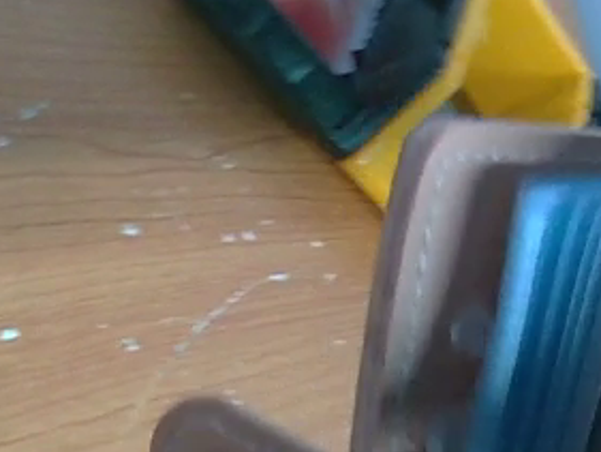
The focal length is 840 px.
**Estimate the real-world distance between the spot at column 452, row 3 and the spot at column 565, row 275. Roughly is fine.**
37 centimeters

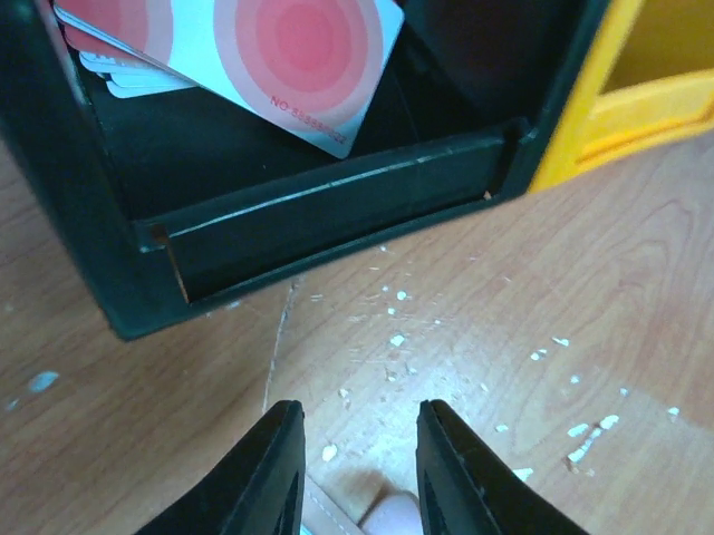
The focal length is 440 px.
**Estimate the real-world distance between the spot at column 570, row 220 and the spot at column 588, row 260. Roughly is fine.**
2 centimeters

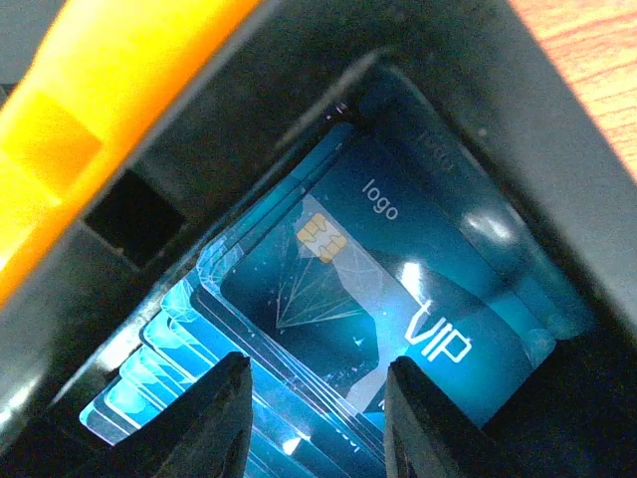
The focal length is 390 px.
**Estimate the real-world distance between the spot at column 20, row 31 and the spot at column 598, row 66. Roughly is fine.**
15 centimeters

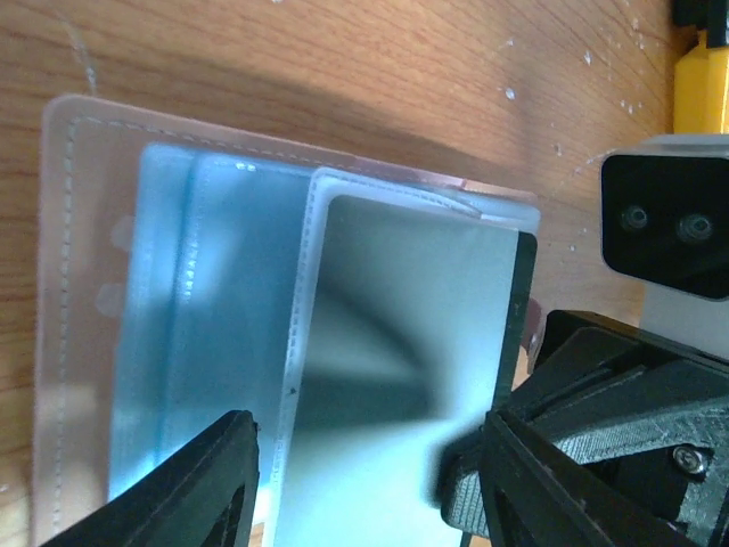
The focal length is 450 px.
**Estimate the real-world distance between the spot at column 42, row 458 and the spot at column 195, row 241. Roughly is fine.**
5 centimeters

